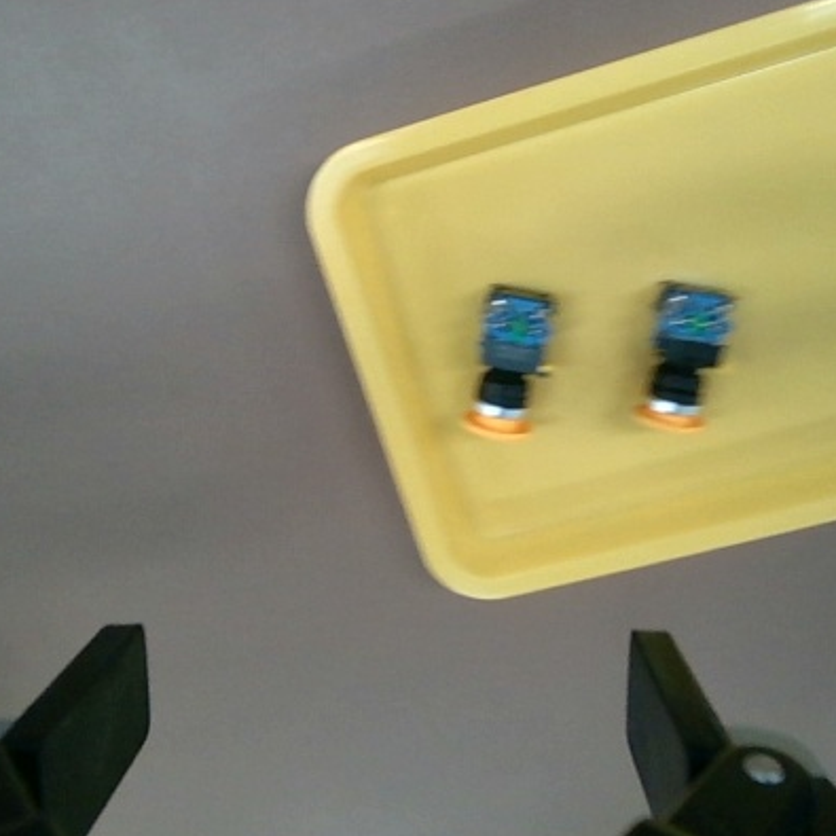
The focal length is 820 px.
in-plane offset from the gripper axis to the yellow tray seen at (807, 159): 195mm to the right, 128mm up
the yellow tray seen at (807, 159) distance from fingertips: 355mm
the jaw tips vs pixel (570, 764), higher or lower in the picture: higher
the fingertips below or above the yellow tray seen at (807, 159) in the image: below
